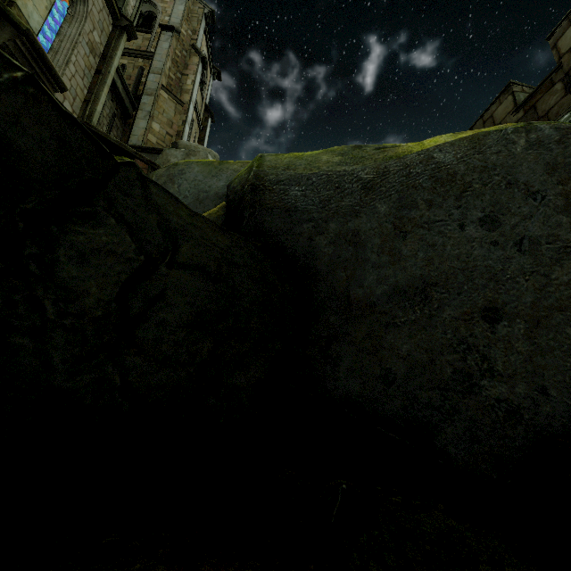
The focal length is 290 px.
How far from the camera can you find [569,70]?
16.9 ft

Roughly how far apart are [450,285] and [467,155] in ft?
5.21

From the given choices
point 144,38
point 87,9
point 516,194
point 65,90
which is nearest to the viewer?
point 516,194

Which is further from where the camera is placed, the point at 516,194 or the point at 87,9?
the point at 87,9

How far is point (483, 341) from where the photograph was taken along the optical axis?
9.18 feet

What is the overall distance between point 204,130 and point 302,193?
2202 cm

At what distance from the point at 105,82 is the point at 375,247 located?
1461 centimetres

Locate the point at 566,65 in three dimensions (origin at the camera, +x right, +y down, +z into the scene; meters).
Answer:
(5.13, -4.02, 5.21)

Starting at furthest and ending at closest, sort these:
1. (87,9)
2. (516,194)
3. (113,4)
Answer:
(113,4)
(87,9)
(516,194)

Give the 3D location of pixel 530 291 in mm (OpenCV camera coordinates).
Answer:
(2404, 57, 2803)

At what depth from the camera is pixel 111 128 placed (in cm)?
1412

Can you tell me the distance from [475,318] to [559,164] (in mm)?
1903

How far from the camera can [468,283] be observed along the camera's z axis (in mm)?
3004

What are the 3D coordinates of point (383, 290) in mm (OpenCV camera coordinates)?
(1131, 57, 3305)

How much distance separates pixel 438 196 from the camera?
3318 millimetres

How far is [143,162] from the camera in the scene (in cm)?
1067

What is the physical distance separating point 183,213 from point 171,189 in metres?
3.93

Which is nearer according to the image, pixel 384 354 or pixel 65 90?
pixel 384 354

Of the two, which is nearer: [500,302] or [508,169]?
[500,302]

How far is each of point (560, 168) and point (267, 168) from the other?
3302 millimetres

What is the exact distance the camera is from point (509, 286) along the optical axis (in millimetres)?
2863

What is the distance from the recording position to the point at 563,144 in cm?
306

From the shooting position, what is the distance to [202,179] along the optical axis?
572cm
